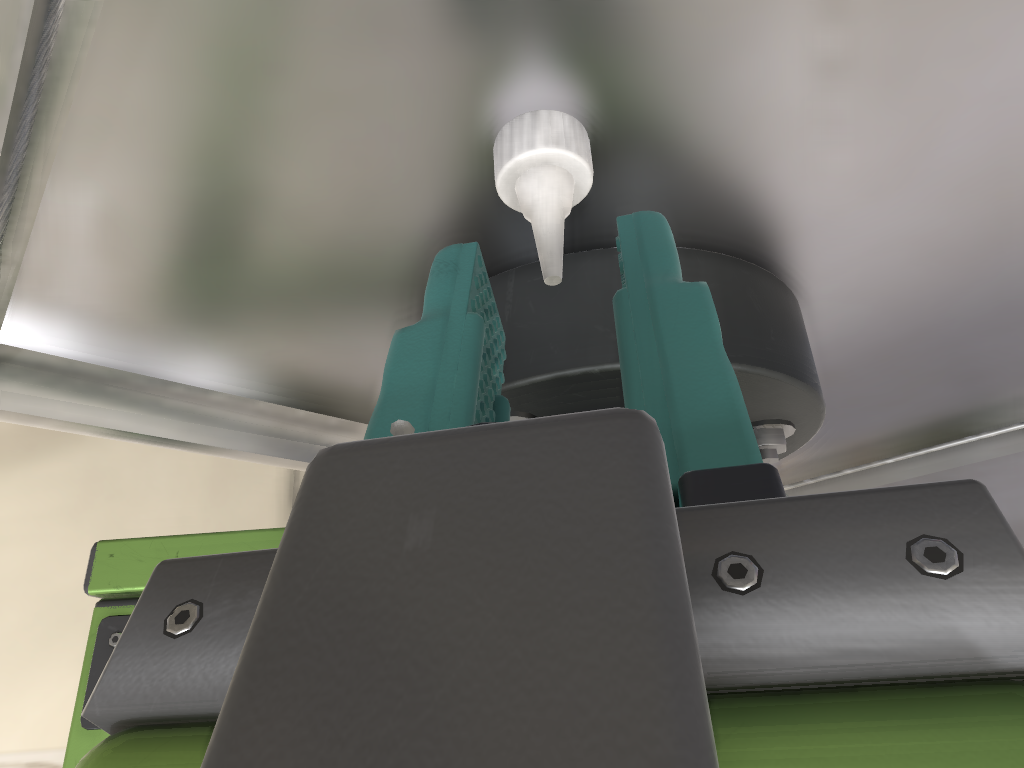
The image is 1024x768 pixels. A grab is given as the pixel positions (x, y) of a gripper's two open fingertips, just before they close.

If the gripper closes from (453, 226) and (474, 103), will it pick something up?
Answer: No

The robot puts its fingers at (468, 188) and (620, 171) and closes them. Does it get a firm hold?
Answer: Yes

